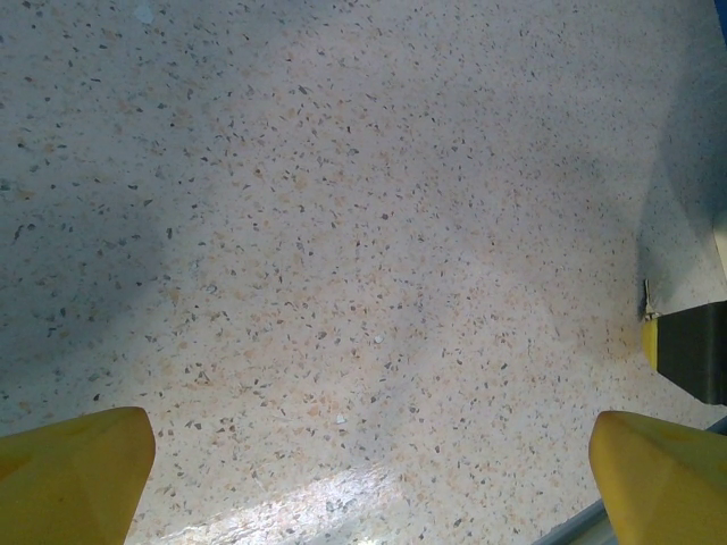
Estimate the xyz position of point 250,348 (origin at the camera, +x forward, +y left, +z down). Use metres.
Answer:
(0.183, 0.047, 0.031)

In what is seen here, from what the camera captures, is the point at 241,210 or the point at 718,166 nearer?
the point at 241,210

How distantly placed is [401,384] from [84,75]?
18.8cm

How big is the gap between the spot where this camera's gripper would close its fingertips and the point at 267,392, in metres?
0.101

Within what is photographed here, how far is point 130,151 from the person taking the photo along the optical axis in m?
0.172

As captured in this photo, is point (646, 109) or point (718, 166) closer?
point (646, 109)

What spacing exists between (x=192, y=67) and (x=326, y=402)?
0.518ft

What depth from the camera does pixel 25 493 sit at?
6.2cm

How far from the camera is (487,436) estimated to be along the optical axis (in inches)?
9.40

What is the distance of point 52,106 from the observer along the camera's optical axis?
0.161m

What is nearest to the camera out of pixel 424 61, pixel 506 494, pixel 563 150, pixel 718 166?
pixel 506 494

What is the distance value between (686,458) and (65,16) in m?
0.232

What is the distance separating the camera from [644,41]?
41.8cm

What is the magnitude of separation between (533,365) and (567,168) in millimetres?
148

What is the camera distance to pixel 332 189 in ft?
0.709

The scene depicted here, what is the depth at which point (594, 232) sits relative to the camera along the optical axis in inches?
12.70

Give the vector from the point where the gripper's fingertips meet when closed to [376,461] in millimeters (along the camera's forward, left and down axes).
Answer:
(110, -5, 53)

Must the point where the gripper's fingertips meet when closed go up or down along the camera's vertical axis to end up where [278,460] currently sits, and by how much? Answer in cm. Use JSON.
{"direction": "down", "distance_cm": 4.3}

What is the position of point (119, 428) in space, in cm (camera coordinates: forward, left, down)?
(8.3, 4.6, 3.0)

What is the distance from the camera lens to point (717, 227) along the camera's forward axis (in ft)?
1.392

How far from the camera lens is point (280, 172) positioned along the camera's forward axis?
20.3cm

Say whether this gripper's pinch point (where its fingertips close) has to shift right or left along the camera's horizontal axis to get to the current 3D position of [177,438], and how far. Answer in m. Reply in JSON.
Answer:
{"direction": "left", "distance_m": 0.071}

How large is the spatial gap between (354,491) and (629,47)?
1.453ft

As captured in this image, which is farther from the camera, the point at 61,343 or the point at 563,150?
the point at 563,150

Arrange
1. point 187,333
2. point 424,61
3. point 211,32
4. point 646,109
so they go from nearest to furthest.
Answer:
point 187,333, point 211,32, point 424,61, point 646,109

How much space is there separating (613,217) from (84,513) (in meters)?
0.367

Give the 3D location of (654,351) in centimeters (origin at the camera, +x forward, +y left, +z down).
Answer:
(28.6, -19.0, 5.2)
